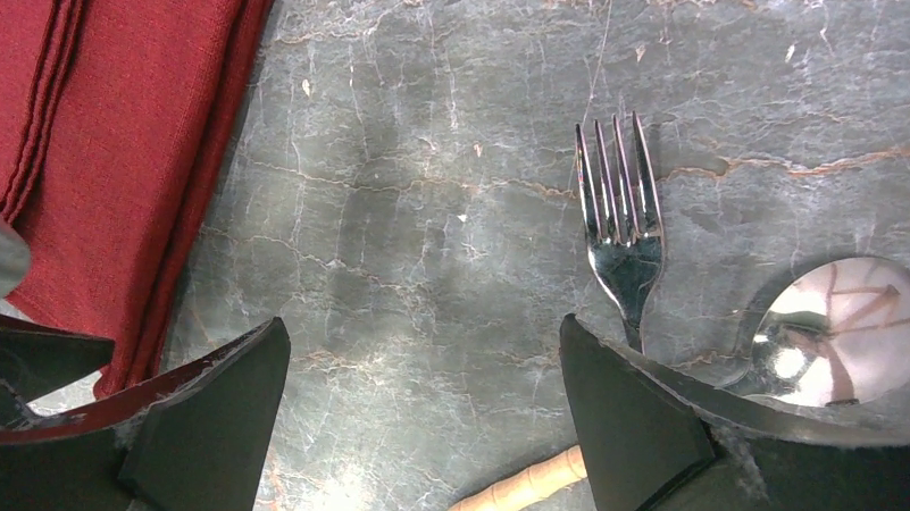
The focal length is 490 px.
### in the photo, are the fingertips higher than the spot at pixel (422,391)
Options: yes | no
yes

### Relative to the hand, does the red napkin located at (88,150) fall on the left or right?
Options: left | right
left

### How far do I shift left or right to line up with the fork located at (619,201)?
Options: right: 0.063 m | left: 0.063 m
right: 0.063 m

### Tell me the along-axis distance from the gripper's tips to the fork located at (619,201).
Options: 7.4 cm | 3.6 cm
3.6 cm

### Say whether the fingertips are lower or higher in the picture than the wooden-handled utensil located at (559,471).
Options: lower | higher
higher

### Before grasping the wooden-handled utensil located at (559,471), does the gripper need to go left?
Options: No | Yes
No

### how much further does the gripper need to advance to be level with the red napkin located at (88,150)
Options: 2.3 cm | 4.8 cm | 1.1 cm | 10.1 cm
10.1 cm

